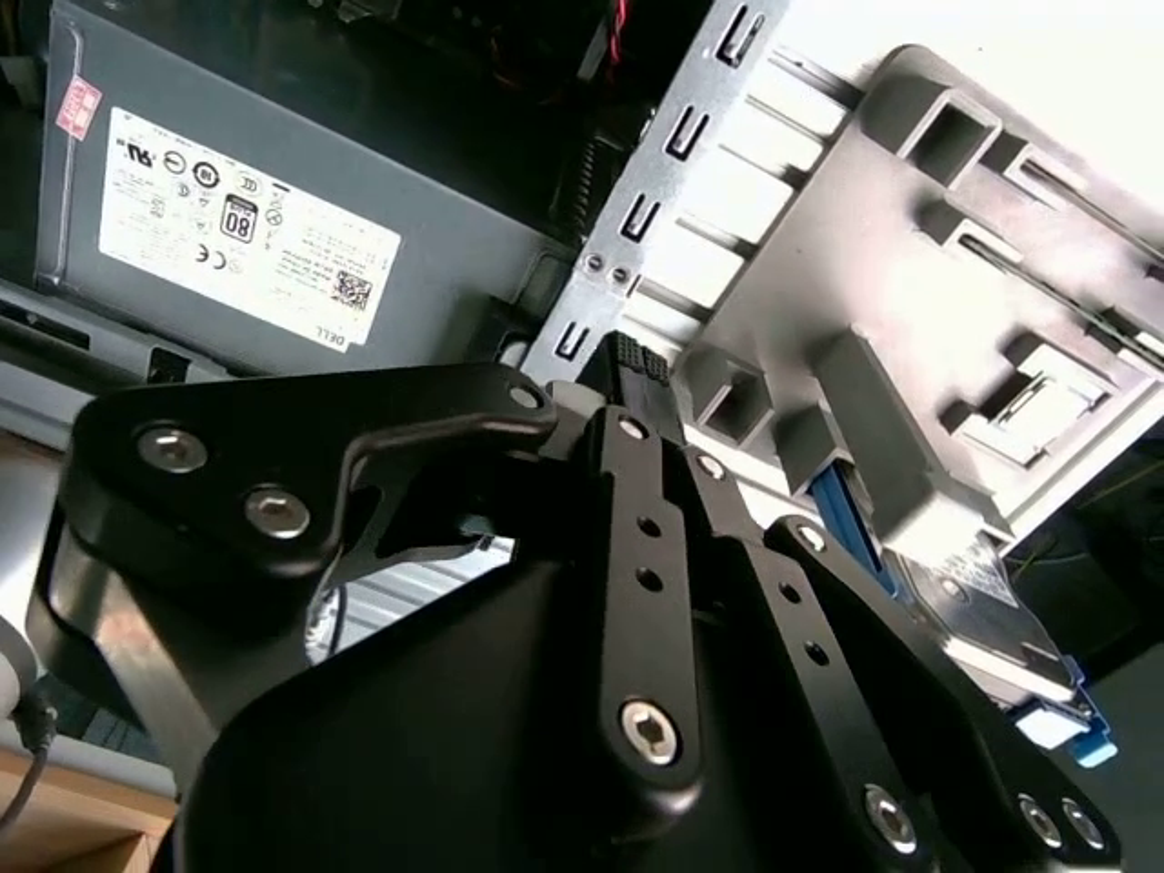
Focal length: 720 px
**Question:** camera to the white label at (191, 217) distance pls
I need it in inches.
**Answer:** 7.7

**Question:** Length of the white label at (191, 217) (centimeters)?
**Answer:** 7.7

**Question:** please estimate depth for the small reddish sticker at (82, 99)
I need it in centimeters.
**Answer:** 17.9

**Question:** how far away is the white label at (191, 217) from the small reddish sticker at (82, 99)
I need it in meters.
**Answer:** 0.035

